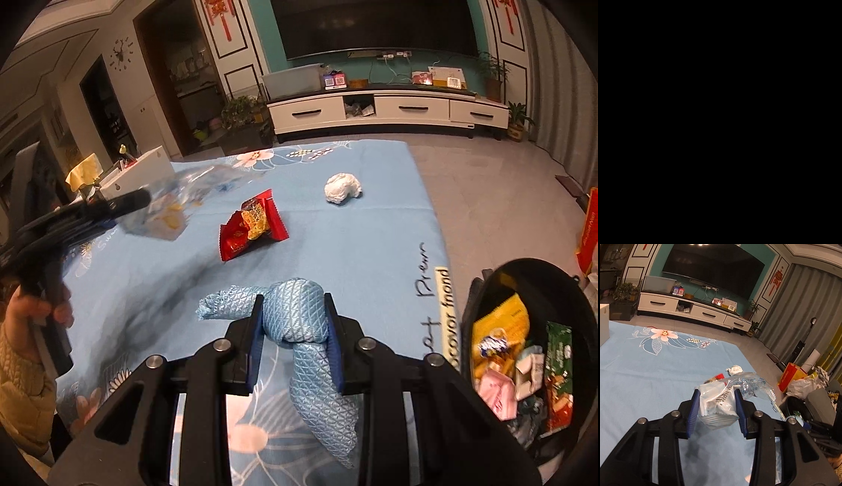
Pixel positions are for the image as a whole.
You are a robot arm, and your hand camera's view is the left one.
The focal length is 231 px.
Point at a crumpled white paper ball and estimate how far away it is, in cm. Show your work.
Pixel: (341, 188)
Opposite edges: (337, 174), (346, 199)
Apparent size = √((346 − 337)² + (199 − 174)²) = 27 px
Physical size ≈ 3.6 cm
Distance from the camera = focal length × physical size ÷ apparent size = 231 × 3.6 ÷ 27 = 30.8 cm
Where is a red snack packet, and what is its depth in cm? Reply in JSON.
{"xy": [252, 227], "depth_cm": 27.8}
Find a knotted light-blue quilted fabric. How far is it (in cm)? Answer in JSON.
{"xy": [299, 321], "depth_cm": 9.3}
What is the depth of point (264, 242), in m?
0.285
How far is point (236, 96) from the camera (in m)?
1.850
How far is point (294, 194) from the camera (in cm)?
35.1
